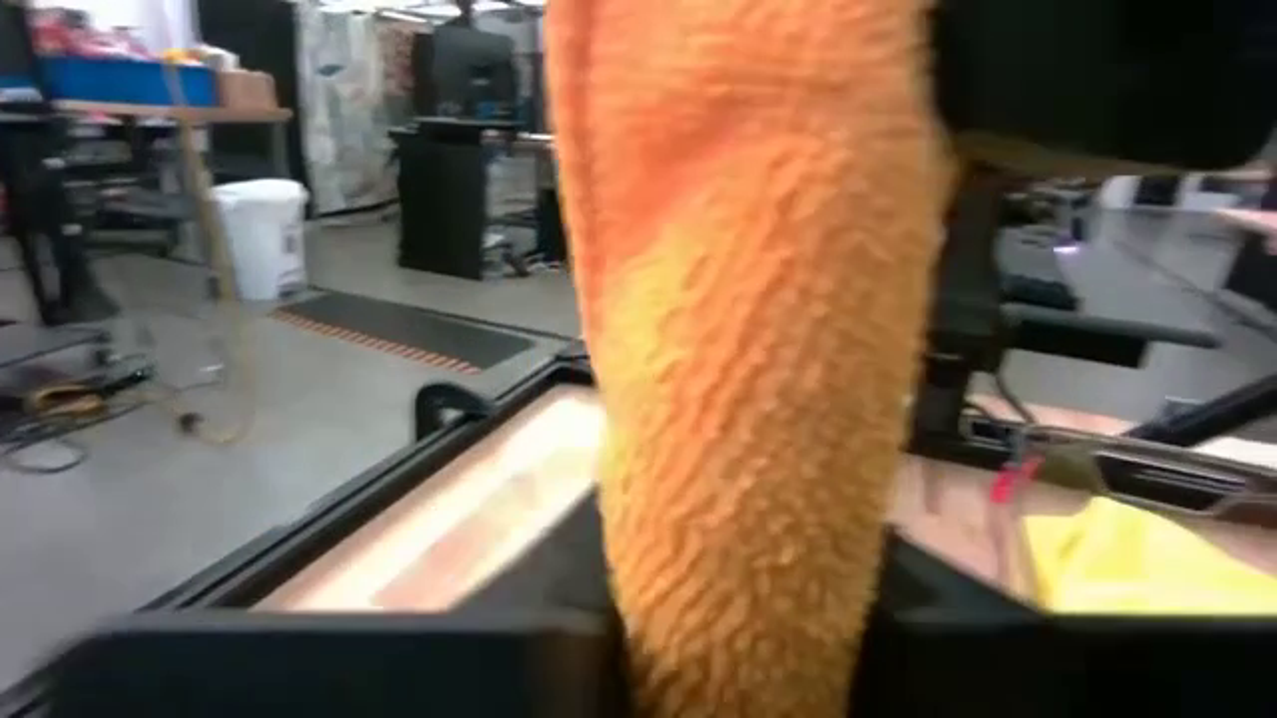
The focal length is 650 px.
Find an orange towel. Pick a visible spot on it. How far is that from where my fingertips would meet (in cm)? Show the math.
Where the fingertips would meet: pixel (704, 477), depth ≈ 11.0 cm
Orange towel: pixel (751, 150), depth ≈ 5.2 cm
Forward = object depth - fingertip depth = 5.2 - 11.0 = -5.8 cm
Right of the fingertips ≈ -0.2 cm
Down from the fingertips ≈ -3.6 cm
Total distance = √(forward² + right² + down²) = √((-5.8)² + (-0.2)² + (-3.6)²) = 6.8 cm
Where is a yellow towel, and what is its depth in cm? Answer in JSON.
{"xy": [1124, 561], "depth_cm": 29.0}
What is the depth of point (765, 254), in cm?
5.2
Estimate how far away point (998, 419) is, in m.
0.578
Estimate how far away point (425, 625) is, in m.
0.035
